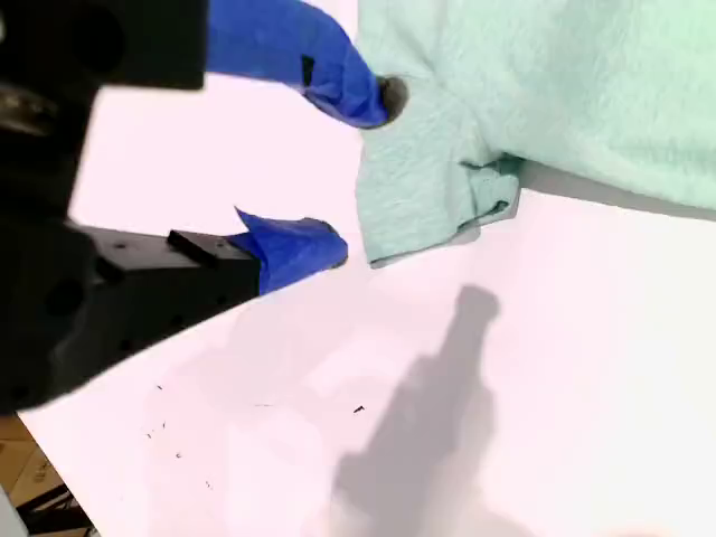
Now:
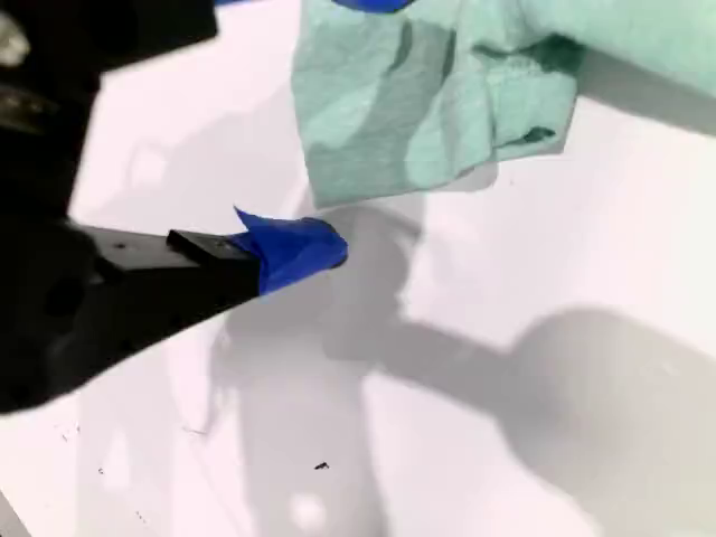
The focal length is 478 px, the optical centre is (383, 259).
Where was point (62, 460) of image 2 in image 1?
[117, 465]
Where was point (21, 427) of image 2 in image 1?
[82, 444]
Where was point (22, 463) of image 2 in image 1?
[76, 478]
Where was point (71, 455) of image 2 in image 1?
[127, 459]
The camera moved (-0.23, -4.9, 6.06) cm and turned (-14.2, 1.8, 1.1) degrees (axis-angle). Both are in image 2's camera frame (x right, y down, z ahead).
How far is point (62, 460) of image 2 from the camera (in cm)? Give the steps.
In image 1: (117, 465)
Lens distortion: too large to triangulate
Depth ≈ 24.8 cm
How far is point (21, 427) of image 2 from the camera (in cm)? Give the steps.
In image 1: (82, 444)
Lens distortion: too large to triangulate
Depth ≈ 27.4 cm
